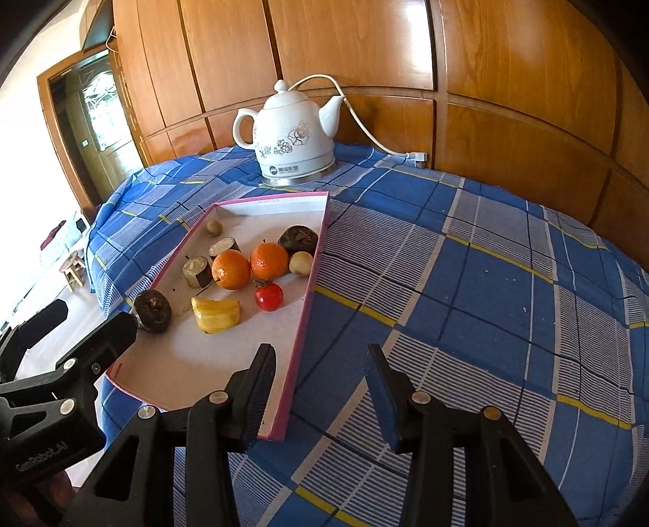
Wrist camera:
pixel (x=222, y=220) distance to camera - 36.8cm
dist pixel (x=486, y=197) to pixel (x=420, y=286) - 26.4cm
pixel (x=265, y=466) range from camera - 14.2cm
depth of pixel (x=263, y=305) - 22.0cm
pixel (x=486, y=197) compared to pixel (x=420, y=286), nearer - pixel (x=420, y=286)
